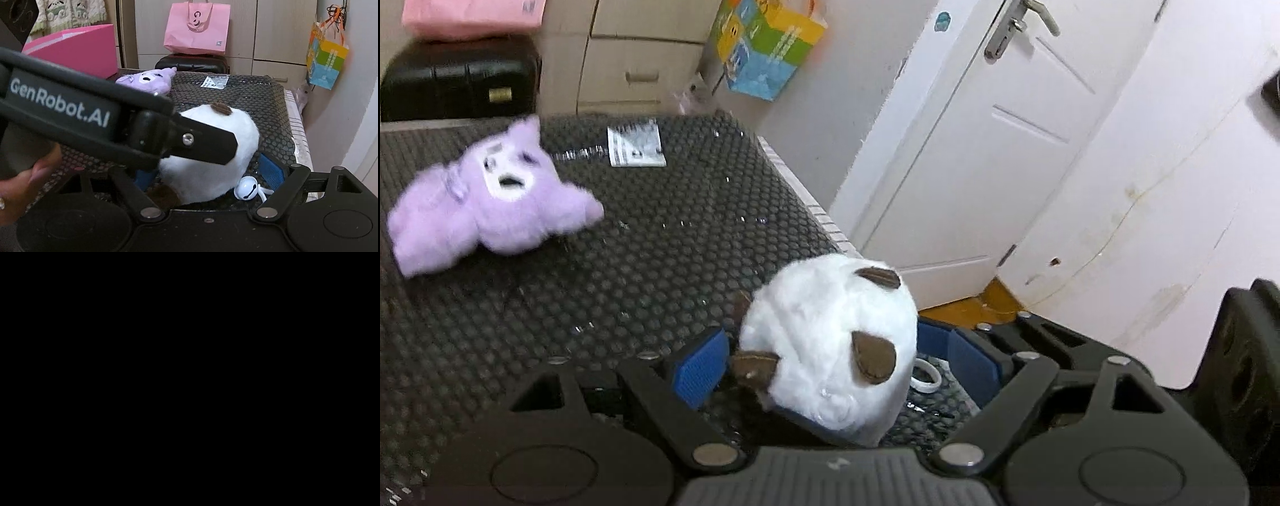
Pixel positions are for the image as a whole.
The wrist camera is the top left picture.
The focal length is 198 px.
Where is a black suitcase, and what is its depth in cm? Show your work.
Location: (190, 64)
Endpoints: (159, 60), (228, 64)
Size in pixels = sqrt((228 - 159)^2 + (64 - 60)^2) = 69 px
Real size: about 34.6 cm
Depth = focal length * real size / size in pixels = 198 * 34.6 / 69 = 99.3 cm
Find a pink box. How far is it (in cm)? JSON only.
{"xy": [79, 48], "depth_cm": 27.8}
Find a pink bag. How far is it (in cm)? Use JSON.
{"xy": [196, 33], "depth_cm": 91.3}
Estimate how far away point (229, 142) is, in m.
0.110
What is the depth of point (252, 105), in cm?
28.4
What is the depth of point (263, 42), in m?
1.019
